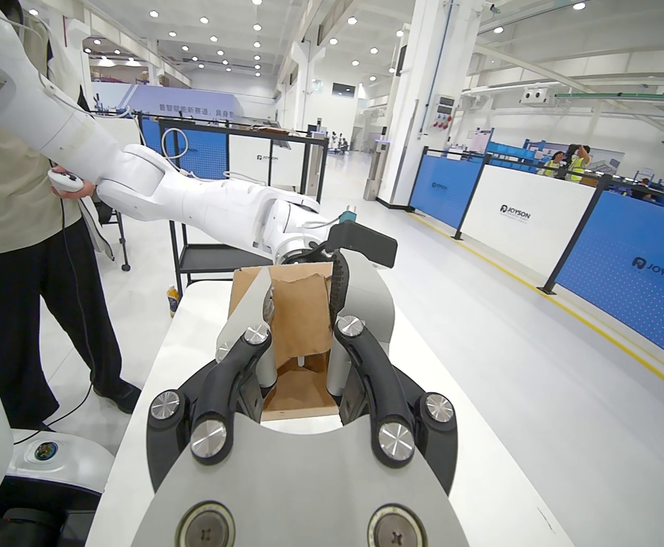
<question>Guess how far the point at (103, 166) is from the lens.</question>
<answer>Depth: 0.37 m.</answer>
<question>Verify: the point at (30, 325) has smaller depth from the camera than the point at (128, 19). (yes/no)</question>
<answer>yes</answer>
<question>For this photo, is the point at (495, 71) or the point at (172, 213) closer to the camera?</question>
<answer>The point at (172, 213) sits closer.</answer>
<question>the point at (473, 217) vs the point at (573, 197), which is further away</question>
<answer>I'd go with the point at (473, 217).</answer>
<question>Quick check: how far is the point at (495, 71) from the point at (573, 197)?</question>
<answer>That's roughly 3.52 m.</answer>
<question>Estimate, in the real 3D scene, the distance from the point at (172, 213) to the point at (128, 19).</question>
<answer>approx 7.00 m</answer>
